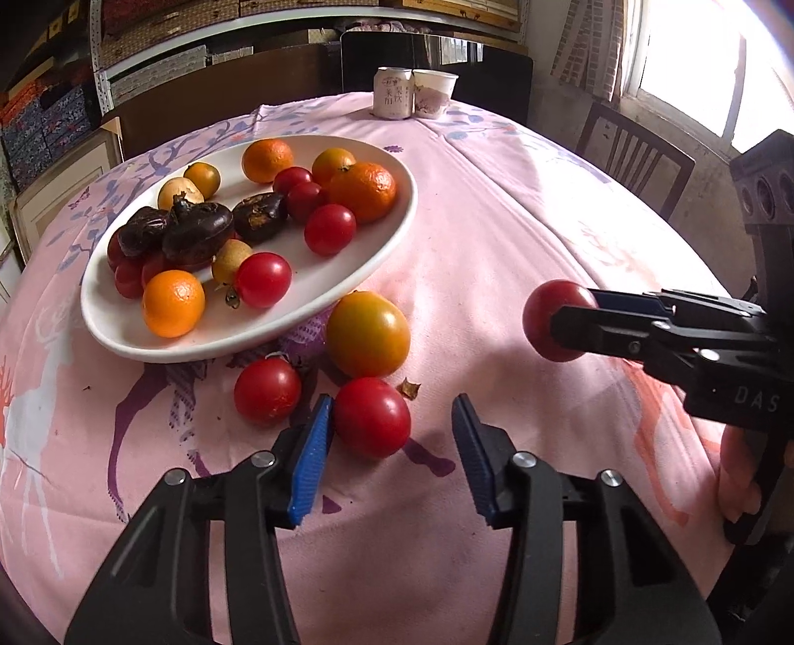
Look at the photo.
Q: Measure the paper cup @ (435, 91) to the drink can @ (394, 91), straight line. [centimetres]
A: Approximately 6.7cm.
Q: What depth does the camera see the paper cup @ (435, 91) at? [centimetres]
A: It's roughly 37.9cm from the lens.
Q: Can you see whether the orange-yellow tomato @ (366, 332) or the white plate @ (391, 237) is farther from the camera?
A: The white plate sits farther back.
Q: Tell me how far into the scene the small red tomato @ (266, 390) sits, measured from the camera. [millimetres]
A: It's about 111mm away.
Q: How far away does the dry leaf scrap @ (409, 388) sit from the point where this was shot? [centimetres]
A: It's 14.0cm away.
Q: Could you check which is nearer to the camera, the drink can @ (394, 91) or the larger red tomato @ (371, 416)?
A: Looks like the larger red tomato.
